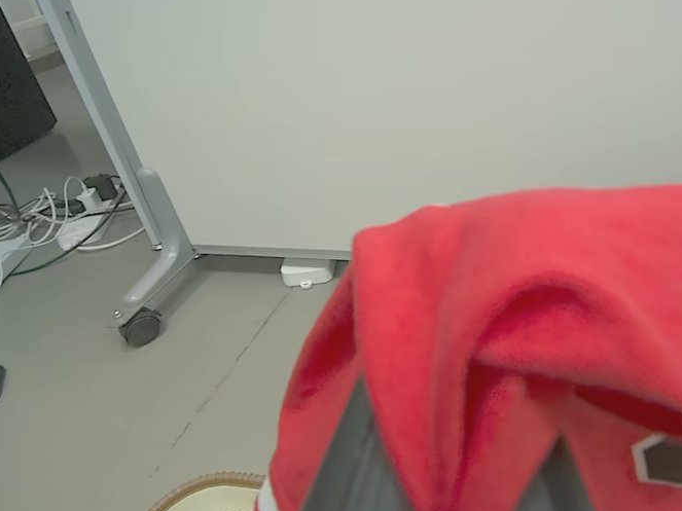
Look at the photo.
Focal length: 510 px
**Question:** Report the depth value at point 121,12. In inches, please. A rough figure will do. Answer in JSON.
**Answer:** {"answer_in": 30}

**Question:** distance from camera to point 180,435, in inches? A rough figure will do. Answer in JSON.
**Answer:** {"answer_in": 30}

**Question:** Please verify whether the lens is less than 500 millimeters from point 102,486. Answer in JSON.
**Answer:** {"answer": false}

